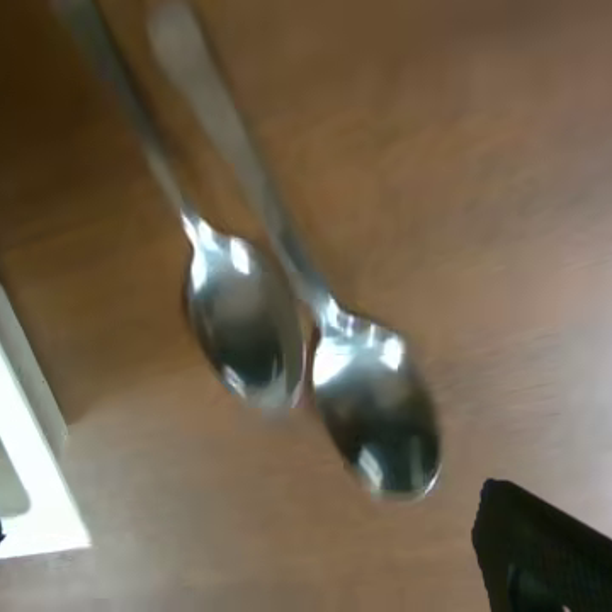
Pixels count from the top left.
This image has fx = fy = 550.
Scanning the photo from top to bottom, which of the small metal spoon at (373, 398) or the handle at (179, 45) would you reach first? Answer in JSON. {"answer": "the handle"}
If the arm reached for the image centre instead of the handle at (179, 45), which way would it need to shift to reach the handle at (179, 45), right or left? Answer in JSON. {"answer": "left"}
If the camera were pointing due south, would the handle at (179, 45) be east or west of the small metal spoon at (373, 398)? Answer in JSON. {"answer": "east"}
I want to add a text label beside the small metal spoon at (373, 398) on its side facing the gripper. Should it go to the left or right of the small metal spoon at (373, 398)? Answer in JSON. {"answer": "left"}
